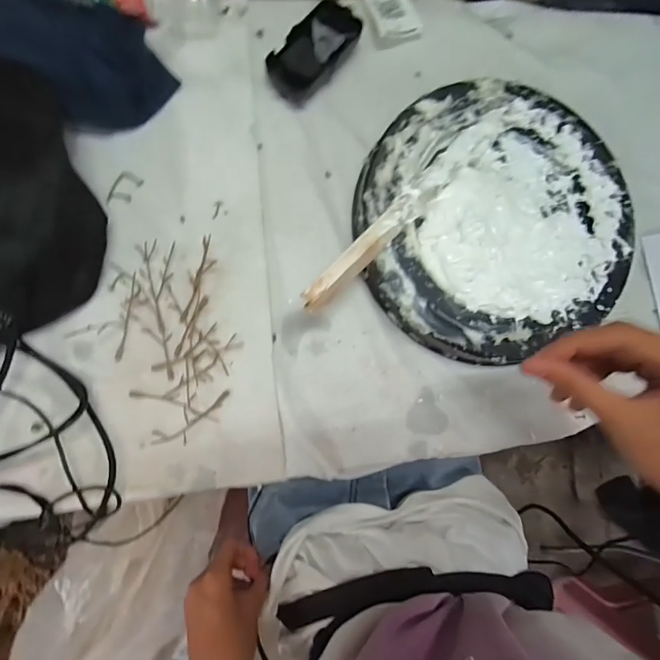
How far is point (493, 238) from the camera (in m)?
0.352
